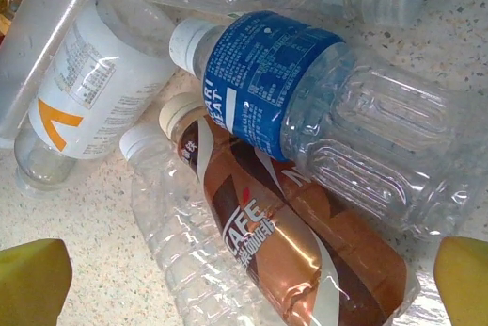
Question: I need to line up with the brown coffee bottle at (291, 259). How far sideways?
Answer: Right: 18 mm.

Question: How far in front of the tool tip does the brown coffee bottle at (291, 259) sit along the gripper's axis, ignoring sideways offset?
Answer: 45 mm.

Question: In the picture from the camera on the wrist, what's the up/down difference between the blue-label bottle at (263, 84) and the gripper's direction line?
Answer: Up: 18 mm.

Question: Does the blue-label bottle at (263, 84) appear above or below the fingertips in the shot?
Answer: Above.

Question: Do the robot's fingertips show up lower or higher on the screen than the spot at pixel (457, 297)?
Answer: Higher.

